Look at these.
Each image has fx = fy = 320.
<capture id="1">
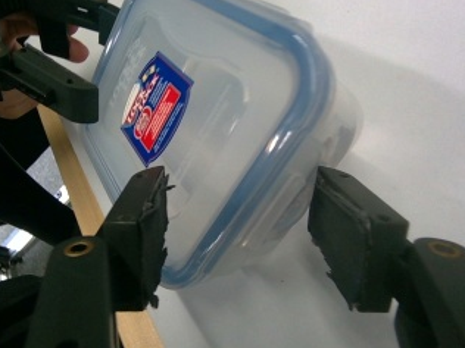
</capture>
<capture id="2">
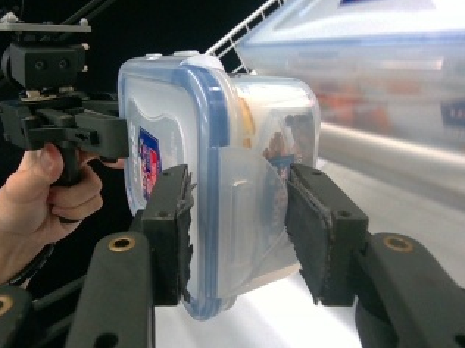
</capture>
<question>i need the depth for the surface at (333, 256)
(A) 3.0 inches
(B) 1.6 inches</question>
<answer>(A) 3.0 inches</answer>
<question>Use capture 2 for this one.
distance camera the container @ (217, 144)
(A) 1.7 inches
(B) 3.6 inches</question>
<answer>(B) 3.6 inches</answer>
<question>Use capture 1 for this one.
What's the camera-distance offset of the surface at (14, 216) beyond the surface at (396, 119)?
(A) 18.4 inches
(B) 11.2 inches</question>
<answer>(B) 11.2 inches</answer>
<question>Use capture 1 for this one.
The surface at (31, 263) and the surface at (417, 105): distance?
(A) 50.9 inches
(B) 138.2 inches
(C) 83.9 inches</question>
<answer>(A) 50.9 inches</answer>
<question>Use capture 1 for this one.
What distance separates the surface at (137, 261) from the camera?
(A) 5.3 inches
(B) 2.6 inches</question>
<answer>(B) 2.6 inches</answer>
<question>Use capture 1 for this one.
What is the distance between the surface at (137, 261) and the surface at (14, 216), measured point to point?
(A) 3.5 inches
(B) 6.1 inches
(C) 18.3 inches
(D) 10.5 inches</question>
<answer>(C) 18.3 inches</answer>
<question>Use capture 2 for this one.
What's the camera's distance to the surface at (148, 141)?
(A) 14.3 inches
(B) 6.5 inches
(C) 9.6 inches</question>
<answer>(B) 6.5 inches</answer>
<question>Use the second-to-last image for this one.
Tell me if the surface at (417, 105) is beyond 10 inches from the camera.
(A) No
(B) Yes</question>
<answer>(A) No</answer>
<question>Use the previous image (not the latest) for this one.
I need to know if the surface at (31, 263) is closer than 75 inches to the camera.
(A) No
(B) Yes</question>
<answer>(B) Yes</answer>
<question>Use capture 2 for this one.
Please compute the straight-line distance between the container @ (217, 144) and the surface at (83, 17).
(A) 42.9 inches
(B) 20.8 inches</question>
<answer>(A) 42.9 inches</answer>
